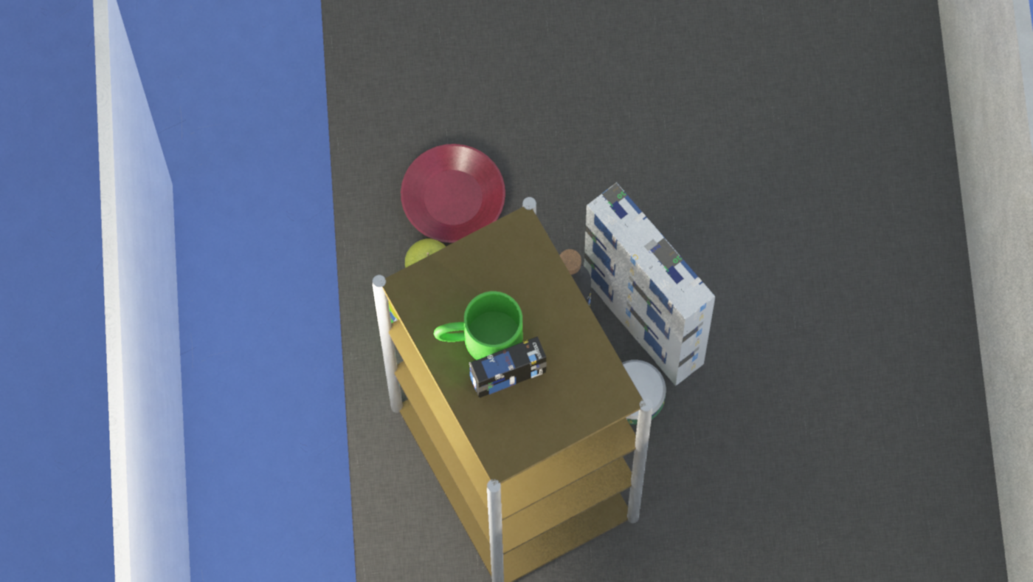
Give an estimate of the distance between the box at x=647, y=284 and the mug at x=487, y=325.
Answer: 0.39 metres
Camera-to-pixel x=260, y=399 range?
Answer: 5.48 metres
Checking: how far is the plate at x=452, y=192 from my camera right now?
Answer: 4.73 metres
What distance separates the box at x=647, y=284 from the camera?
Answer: 4.40 metres
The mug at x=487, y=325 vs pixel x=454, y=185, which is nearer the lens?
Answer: the mug at x=487, y=325
